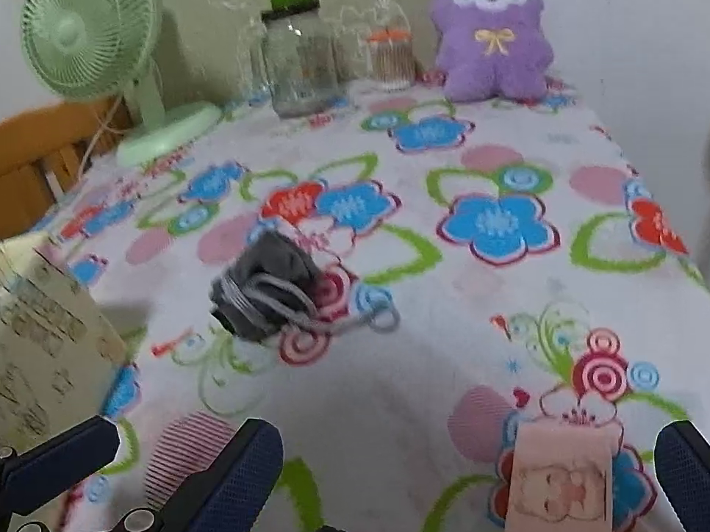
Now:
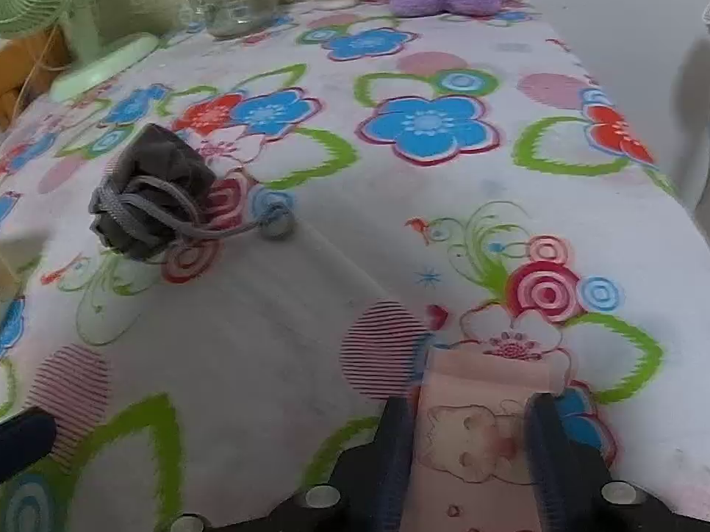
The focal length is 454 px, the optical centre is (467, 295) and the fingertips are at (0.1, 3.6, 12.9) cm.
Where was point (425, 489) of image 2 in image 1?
[518, 527]
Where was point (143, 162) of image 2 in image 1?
[267, 264]
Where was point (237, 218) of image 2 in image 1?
[344, 310]
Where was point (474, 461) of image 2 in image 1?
[554, 506]
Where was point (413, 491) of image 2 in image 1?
[509, 529]
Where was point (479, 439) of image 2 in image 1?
[557, 489]
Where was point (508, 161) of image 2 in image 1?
[568, 260]
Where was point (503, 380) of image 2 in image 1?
[573, 446]
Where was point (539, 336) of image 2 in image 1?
[599, 411]
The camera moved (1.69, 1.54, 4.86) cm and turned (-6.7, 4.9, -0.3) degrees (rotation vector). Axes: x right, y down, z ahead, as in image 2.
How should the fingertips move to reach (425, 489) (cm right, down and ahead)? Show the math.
Match in image 1: (518, 527)
Lens distortion: too large to triangulate
Estimated depth ≈ 10.9 cm
Right of the camera ≈ -1.1 cm
Down from the camera ≈ 5.0 cm
From the fingertips = (right, down, depth) - fingertips = (-1.1, 5.0, 10.9) - (0.1, 3.6, 12.9) = (-1.2, 1.4, -2.0) cm
Between the fingers? yes
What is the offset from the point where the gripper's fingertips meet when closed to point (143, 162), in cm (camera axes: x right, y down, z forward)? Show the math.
Match in image 1: (267, 264)
Lens distortion: too large to triangulate
Estimated depth ≈ 14.7 cm
Right of the camera ≈ -13.4 cm
Down from the camera ≈ -5.5 cm
From the fingertips = (right, down, depth) - fingertips = (-13.4, -5.5, 14.7) - (0.1, 3.6, 12.9) = (-13.5, -9.1, 1.8) cm
Between the fingers? no
